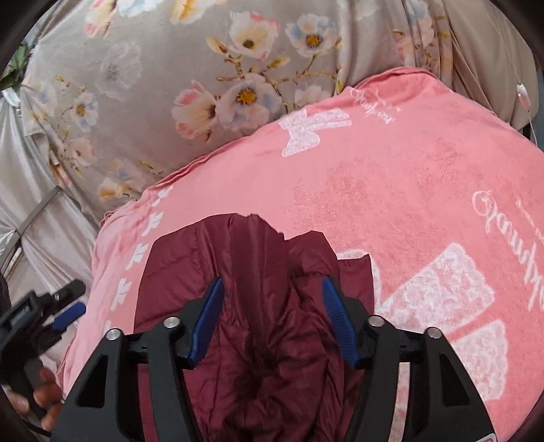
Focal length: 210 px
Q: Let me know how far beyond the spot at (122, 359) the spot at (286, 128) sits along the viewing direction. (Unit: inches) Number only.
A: 22.5
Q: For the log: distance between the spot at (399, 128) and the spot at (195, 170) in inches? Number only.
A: 27.2
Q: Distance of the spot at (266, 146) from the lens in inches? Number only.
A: 23.8
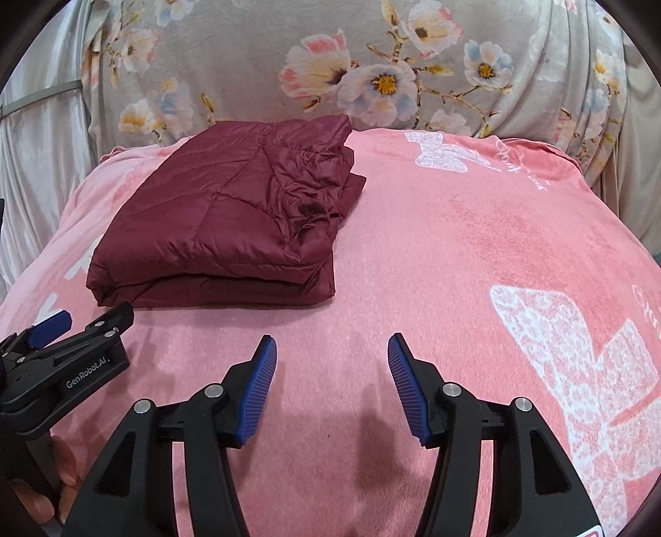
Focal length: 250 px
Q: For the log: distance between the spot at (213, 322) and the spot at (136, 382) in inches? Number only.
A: 3.2
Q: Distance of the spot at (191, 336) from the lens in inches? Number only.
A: 6.7
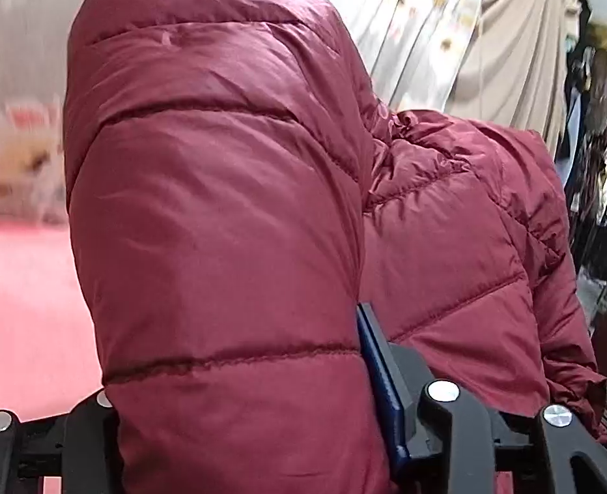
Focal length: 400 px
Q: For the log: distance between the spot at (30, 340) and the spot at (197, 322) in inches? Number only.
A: 21.5
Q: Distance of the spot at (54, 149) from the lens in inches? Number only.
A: 23.8
